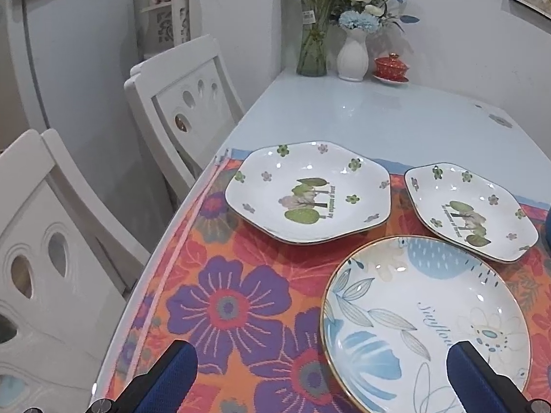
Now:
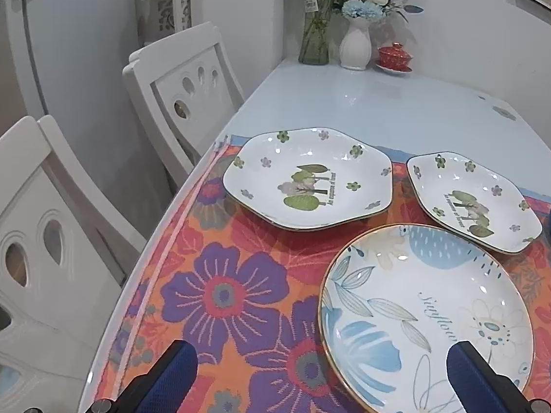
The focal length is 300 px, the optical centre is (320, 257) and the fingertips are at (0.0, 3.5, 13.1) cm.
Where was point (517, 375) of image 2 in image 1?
[515, 379]
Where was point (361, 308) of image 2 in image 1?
[362, 318]
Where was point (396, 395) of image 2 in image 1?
[397, 402]
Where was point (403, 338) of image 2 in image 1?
[403, 347]
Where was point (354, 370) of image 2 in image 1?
[355, 379]
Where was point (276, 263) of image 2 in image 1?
[278, 276]
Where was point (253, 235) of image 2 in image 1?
[255, 249]
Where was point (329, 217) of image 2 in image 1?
[329, 230]
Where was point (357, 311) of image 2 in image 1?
[357, 322]
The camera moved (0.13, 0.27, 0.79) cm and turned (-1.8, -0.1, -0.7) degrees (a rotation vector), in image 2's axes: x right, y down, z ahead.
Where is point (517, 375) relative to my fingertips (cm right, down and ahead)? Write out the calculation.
In image 1: (515, 379)
Lens distortion: too large to triangulate
Estimated depth ~ 19.8 cm
Right of the camera ~ 16.7 cm
Down from the camera ~ 10.0 cm
Offset = (right, down, depth) - fingertips = (16.7, 10.0, 19.8) - (0.0, 3.5, 13.1) = (16.7, 6.5, 6.7) cm
Would the fingertips close on that exact spot? no
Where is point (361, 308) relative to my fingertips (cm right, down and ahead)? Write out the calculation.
In image 1: (362, 318)
Lens distortion: small
Without the rotation = (362, 318) rotated by (1.8, 0.1, 0.7) degrees = (362, 309)
Shift in x = 362 - 361 = 1 px, too small to triangulate
Estimated depth ~ 24.6 cm
Right of the camera = (x - centre x) * depth / focal length = (361 - 320) * 24.6 / 300 = 3.4 cm
Down from the camera = (y - centre y) * depth / focal length = (308 - 257) * 24.6 / 300 = 4.2 cm
Offset = (right, down, depth) - fingertips = (3.4, 4.2, 24.6) - (0.0, 3.5, 13.1) = (3.4, 0.7, 11.5) cm
Would the fingertips close on that exact spot? no
